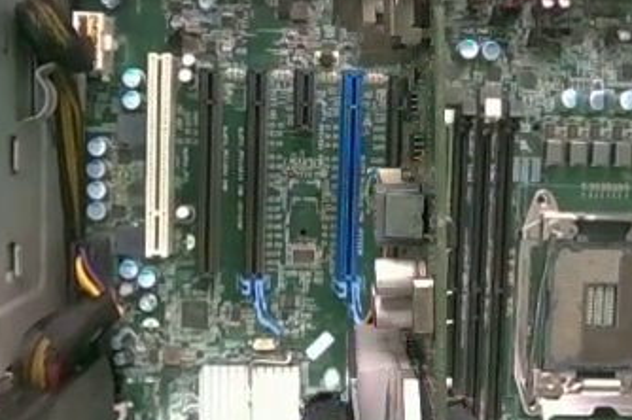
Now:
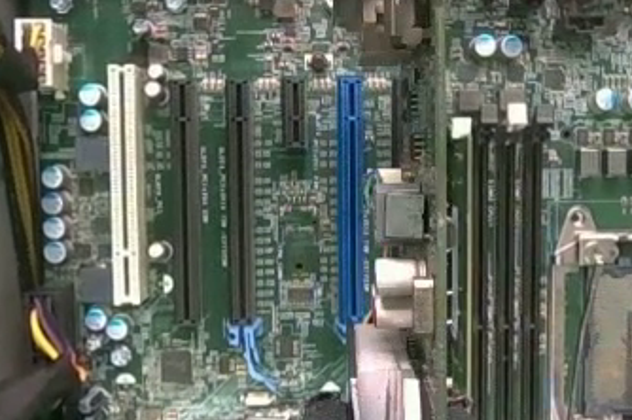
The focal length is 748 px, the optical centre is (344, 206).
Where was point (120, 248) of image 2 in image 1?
[152, 209]
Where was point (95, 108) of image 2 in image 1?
[135, 90]
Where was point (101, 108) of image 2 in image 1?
[140, 90]
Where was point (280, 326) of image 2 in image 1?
[285, 282]
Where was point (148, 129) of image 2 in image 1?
[180, 109]
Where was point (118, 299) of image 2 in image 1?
[148, 252]
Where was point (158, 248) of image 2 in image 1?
[183, 211]
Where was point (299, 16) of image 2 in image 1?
[312, 18]
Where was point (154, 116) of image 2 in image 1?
[185, 98]
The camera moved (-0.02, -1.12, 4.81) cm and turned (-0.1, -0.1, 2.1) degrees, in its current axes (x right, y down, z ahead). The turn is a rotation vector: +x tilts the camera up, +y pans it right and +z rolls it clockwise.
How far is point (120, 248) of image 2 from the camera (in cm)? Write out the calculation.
Same point in image 1: (152, 209)
Lens distortion: small
Corrected for the turn = (152, 209) rotated by (0.1, 0.1, -2.1) degrees = (154, 215)
Shift in x = 154 − 120 = 34 px
Pixels from centre = 154 − 344 = -190 px
Depth = (focal length × move right − pixels from centre × move ahead) ÷ shift = (748 × (-0.02) − (-190) × 4.81) ÷ 34 = (-14.96 − (-913.9)) ÷ 34 = 898.94 ÷ 34 = 26.4 cm
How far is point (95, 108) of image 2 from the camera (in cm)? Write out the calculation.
Same point in image 1: (135, 90)
Lens distortion: small
Corrected for the turn = (135, 90) rotated by (0.1, 0.1, -2.1) degrees = (132, 96)
Shift in x = 132 − 95 = 37 px
Pixels from centre = 132 − 344 = -212 px
Depth = (focal length × move right − pixels from centre × move ahead) ÷ shift = (748 × (-0.02) − (-212) × 4.81) ÷ 37 = (-14.96 − (-1019.72)) ÷ 37 = 1004.76 ÷ 37 = 27.2 cm
